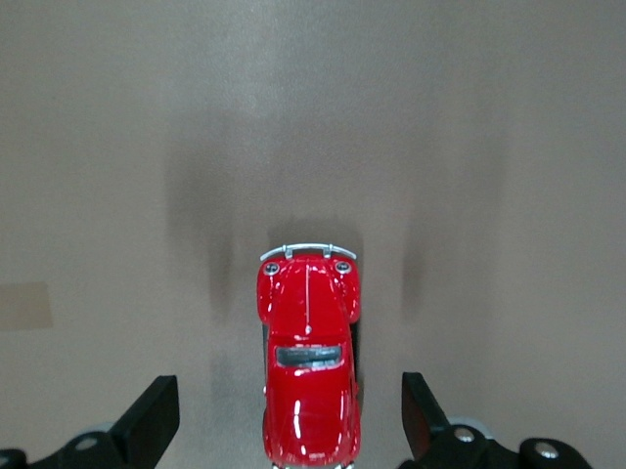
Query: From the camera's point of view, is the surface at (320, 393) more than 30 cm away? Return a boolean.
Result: false
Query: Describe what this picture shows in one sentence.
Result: A shiny red toy car sits on a plain greyish surface between the two black jaws of a gripper.
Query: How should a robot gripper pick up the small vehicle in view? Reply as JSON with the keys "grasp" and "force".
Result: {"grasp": "close the jaws on the left and right sides of the body", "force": "gentle, to avoid scratching the paint"}
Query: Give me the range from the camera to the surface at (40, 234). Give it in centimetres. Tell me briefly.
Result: Along the camera's viewing axis, the surface at (40, 234) is 17.8 cm out.
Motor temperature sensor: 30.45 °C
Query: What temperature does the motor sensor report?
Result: The motor temperature sensor reports 30.45 °C.
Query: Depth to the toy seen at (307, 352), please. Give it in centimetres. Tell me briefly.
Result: The estimated depth of the toy seen at (307, 352) from the camera is 15.3 cm.
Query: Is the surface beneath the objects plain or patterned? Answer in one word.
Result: Plain
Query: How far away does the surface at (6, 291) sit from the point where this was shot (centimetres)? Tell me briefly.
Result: The camera sees the surface at (6, 291) at a depth of 18.2 cm.
